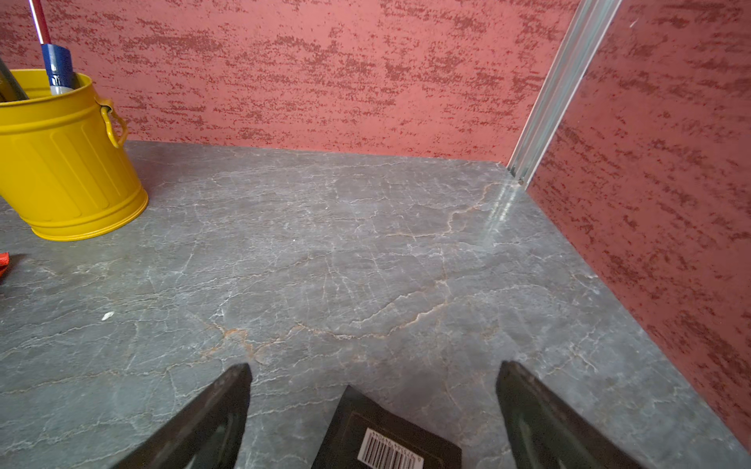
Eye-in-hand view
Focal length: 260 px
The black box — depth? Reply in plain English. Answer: Maybe 15.8 cm.
